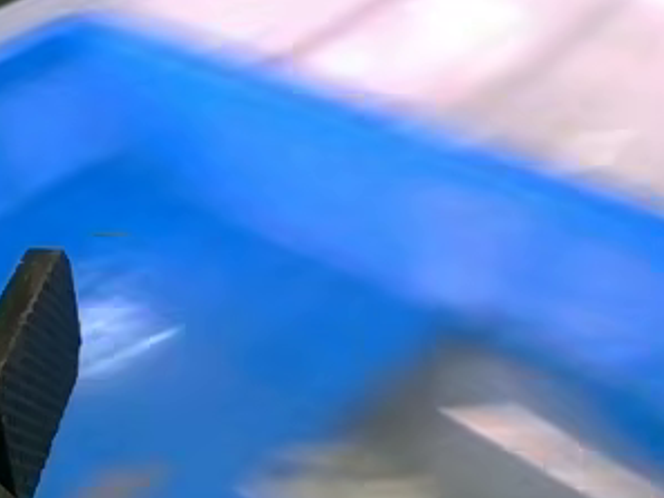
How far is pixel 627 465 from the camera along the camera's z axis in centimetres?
37.5

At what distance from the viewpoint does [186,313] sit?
46.2 centimetres

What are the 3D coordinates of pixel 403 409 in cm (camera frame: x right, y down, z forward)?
(3.0, 6.7, 40.9)

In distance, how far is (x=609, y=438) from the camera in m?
0.386

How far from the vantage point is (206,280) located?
480 millimetres

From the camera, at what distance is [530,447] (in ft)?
1.273

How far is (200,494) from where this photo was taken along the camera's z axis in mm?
383

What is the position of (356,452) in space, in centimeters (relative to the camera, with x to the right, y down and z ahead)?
(1.0, 8.1, 39.3)

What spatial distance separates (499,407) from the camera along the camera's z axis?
404mm

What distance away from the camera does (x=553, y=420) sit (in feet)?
1.298

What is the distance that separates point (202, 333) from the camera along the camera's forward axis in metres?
0.451

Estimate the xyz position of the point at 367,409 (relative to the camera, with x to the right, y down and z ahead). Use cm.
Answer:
(1.5, 6.7, 41.0)
